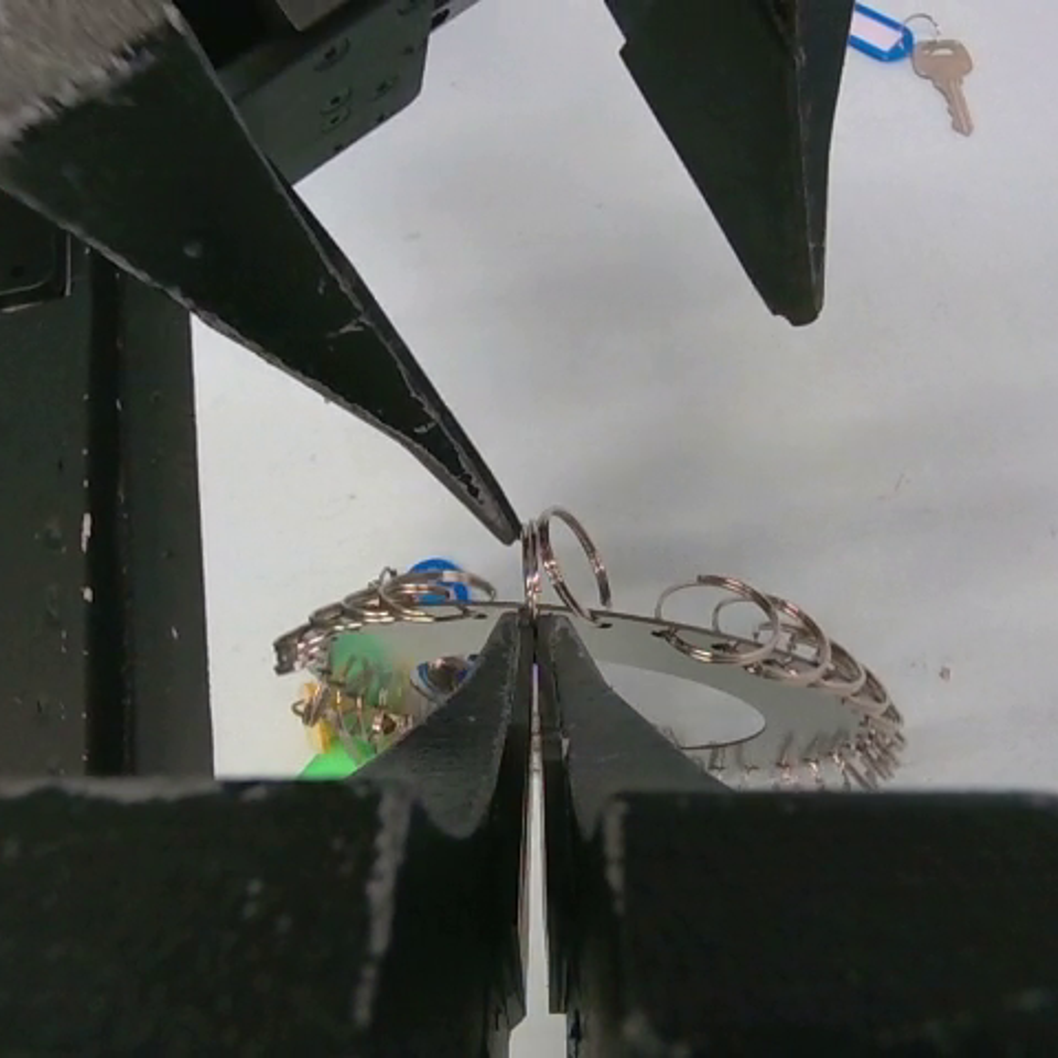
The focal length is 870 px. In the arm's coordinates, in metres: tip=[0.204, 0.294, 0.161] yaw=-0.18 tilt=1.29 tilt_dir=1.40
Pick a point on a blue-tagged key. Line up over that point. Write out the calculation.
Blue-tagged key: pixel (882, 38)
Going straight down, the gripper lands at: (554, 760)
Offset right in the picture: about 0.148 m
Offset up in the picture: about 0.313 m
Picture right, in the arm's axes = (cos(yaw), sin(yaw)) = (cos(-0.18), sin(-0.18)) = (0.984, -0.179)
Picture up, in the arm's axes = (-sin(yaw), cos(yaw)) = (0.179, 0.984)
Move = offset right * picture right + offset up * picture up = 0.148 * (0.984, -0.179) + 0.313 * (0.179, 0.984) = (0.202, 0.281) m
New position = tip + move = (0.204, 0.294) + (0.202, 0.281) = (0.406, 0.575) m
Distance to move = sqrt(0.202^2 + 0.281^2) = 0.346 m
Already lined up (within 0.02 m)? 0.346 >= 0.02, so no
